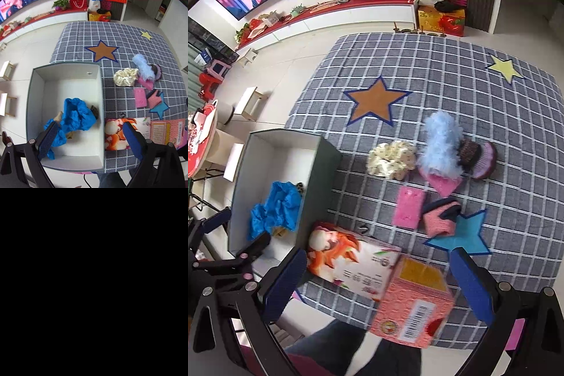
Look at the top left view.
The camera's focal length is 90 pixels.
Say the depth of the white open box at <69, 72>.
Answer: about 27.3 centimetres
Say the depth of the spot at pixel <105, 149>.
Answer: about 20.1 centimetres
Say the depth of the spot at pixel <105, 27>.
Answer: about 41.7 centimetres
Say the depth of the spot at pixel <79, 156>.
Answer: about 23.6 centimetres
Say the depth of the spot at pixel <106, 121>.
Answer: about 22.3 centimetres
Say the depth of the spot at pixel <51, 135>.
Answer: about 8.6 centimetres
